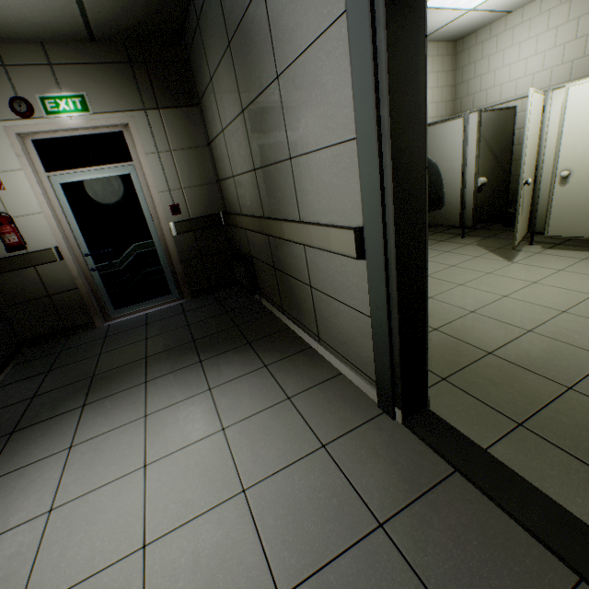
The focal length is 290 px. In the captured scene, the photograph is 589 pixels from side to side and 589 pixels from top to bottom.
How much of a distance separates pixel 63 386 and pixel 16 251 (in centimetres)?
180

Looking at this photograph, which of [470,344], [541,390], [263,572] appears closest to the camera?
[263,572]

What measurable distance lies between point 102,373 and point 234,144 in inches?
107

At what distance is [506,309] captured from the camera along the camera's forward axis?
2.81 meters

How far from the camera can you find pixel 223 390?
7.86ft

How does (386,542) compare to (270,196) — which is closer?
(386,542)

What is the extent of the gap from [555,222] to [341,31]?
4.12m

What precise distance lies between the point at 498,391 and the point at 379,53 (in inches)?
79.1

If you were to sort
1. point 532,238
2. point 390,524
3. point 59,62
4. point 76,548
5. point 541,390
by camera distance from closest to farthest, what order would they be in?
point 390,524 → point 76,548 → point 541,390 → point 59,62 → point 532,238

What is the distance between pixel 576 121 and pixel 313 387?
169 inches

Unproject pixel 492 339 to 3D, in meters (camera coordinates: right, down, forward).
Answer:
(1.64, 0.37, 2.43)

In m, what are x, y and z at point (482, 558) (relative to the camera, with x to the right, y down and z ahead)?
(0.74, 1.04, 1.16)

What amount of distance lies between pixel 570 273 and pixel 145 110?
5.42 meters

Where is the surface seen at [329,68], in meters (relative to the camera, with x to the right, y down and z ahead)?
(0.17, -1.12, 1.46)

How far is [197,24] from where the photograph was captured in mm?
3006

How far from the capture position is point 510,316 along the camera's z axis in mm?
2699

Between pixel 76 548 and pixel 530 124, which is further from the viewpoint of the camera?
pixel 530 124

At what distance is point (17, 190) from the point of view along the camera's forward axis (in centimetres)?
346

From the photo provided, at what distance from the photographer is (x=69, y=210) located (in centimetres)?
383

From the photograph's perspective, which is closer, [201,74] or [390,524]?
[390,524]

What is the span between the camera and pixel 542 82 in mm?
4574

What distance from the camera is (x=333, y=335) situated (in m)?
2.34

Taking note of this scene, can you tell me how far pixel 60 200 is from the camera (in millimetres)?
3760
